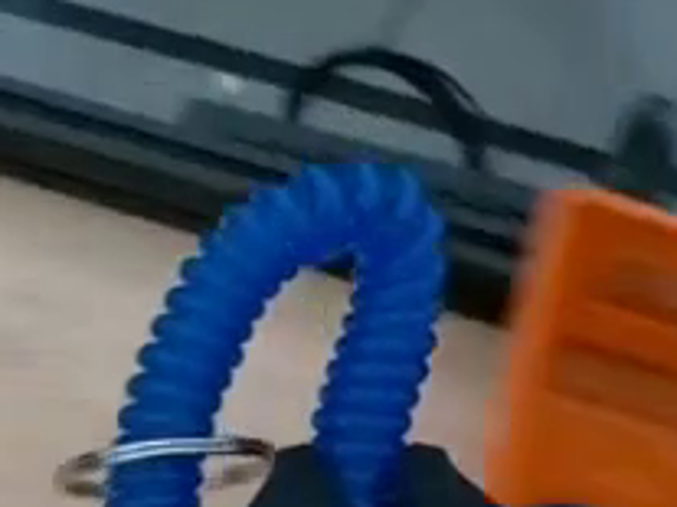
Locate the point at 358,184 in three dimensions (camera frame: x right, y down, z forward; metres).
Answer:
(0.002, -0.007, 0.111)

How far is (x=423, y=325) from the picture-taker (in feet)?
0.36

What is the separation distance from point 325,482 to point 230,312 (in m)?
0.02

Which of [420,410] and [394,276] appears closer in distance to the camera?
[394,276]

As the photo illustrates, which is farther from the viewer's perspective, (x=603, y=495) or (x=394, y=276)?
(x=603, y=495)

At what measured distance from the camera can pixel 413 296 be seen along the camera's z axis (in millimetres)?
108

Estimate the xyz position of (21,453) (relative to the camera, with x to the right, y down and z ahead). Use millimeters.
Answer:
(-74, 46, 238)

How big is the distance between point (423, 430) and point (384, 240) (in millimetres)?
159

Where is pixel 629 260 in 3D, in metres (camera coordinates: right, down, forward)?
(0.065, 0.002, 0.245)

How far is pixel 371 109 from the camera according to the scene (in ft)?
5.45

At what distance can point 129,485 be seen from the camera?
0.345 feet

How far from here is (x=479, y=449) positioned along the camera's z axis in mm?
258

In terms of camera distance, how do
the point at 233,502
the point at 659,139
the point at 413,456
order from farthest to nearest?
the point at 659,139 > the point at 233,502 > the point at 413,456

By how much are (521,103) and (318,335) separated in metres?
1.61

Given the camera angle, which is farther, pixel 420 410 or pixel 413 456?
pixel 420 410

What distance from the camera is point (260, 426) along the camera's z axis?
0.25 metres

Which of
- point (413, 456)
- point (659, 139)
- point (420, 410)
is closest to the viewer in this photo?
point (413, 456)

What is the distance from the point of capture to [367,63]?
4.251 feet

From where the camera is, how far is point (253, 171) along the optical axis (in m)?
0.30

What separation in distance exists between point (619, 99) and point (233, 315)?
73.37 inches

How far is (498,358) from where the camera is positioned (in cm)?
27.9

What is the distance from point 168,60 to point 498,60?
586 mm

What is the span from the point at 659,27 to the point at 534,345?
6.493 ft
